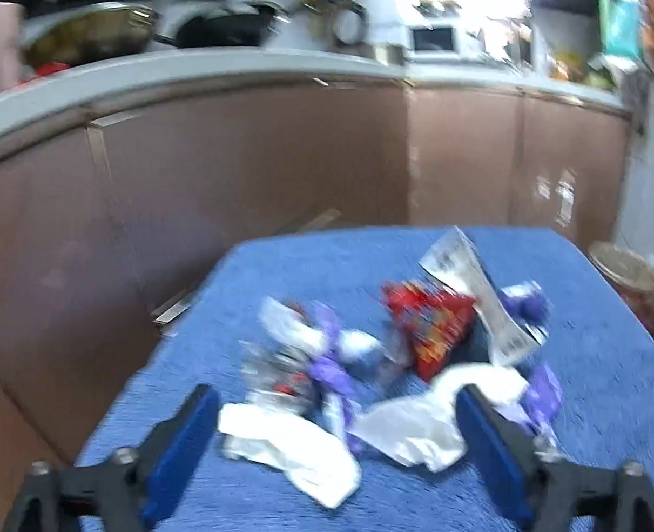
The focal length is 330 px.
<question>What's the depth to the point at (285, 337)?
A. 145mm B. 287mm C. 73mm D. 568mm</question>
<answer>B</answer>
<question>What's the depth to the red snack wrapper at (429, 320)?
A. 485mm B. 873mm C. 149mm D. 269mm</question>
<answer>D</answer>
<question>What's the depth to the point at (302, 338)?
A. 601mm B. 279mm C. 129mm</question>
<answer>B</answer>
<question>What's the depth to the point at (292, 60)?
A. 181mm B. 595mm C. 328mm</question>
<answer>B</answer>
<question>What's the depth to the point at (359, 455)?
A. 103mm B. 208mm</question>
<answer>B</answer>
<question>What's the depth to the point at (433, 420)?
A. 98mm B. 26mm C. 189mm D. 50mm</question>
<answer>C</answer>
